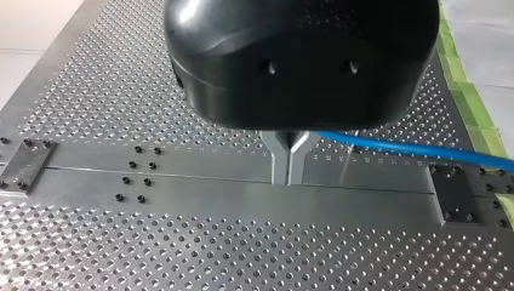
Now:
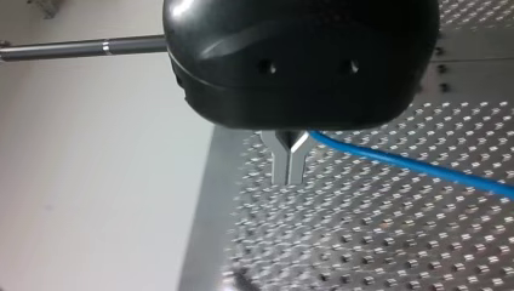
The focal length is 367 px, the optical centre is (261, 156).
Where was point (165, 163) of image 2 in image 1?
out of view
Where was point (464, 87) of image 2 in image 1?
[156, 201]
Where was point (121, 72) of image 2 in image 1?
out of view
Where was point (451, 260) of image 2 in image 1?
out of view
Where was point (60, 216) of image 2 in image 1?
out of view
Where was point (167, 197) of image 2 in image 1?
out of view
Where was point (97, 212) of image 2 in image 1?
out of view
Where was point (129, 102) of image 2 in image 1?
out of view
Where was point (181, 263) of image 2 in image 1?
out of view
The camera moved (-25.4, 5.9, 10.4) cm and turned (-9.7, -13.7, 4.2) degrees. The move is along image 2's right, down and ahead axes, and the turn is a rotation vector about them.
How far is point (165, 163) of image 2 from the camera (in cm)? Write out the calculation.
Match in image 1: out of view, so can't triangulate
Depth ≈ 46.8 cm
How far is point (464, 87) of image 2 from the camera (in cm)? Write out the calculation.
Match in image 1: (156, 201)
Lens distortion: small
Corrected for the turn = (156, 201) rotated by (9.7, 13.7, -4.2) degrees = (248, 142)
Parallax in x = 248 - 464 = -216 px
Pixels from centre = 248 - 261 = -13 px
Depth = (focal length × move right - pixels from centre × move ahead) / parallax = (367 × (-25.4) - (-13) × 10.4) / (-216) = (-9321.8 - (-135.2)) / (-216) = -9186.6 / (-216) = 42.5 cm
